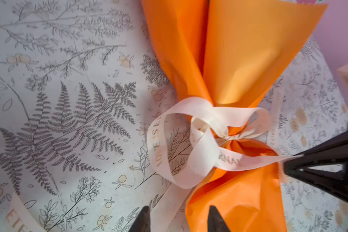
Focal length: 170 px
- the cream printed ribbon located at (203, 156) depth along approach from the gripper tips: 70 millimetres
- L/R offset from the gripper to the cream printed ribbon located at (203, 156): 24 millimetres to the right
